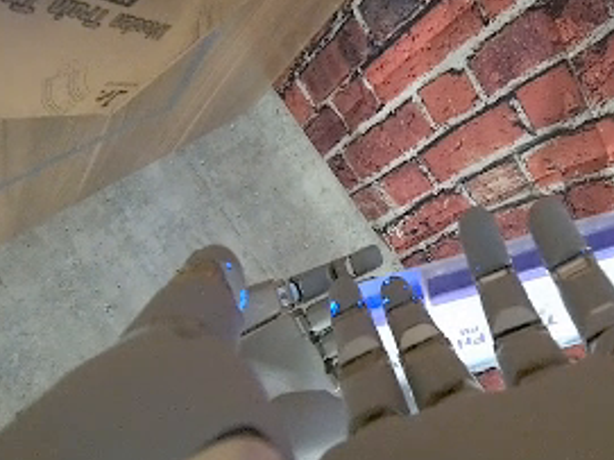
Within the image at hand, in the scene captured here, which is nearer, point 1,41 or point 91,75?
point 1,41

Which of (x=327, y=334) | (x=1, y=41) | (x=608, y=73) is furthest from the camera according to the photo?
(x=608, y=73)

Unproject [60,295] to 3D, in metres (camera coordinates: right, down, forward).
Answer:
(-0.341, 0.090, 0.784)

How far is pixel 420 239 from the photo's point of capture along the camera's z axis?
87.7 centimetres

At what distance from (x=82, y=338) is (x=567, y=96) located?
72.2cm

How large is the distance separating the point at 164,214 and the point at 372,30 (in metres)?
0.424

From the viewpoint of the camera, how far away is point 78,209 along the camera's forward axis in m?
0.822

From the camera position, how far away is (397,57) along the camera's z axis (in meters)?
0.713

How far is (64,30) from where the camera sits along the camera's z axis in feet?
0.719

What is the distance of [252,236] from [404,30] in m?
0.415

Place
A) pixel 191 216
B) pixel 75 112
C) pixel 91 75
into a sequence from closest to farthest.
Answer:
pixel 91 75 → pixel 75 112 → pixel 191 216

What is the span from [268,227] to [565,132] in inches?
20.79

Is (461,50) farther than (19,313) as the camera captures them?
No

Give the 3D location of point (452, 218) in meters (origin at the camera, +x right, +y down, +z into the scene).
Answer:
(0.240, -0.017, 0.802)

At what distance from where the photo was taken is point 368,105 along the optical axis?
0.790 m

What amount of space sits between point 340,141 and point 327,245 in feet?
0.629

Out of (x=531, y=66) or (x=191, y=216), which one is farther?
(x=191, y=216)

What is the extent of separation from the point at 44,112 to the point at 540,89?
1.762ft

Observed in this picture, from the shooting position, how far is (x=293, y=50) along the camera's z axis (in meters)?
0.786

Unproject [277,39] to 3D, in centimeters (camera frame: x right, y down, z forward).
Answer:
(-3.1, -22.3, 68.6)

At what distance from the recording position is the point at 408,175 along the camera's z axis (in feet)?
2.684

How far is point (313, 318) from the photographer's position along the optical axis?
33.3cm

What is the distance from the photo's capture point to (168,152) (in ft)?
2.913
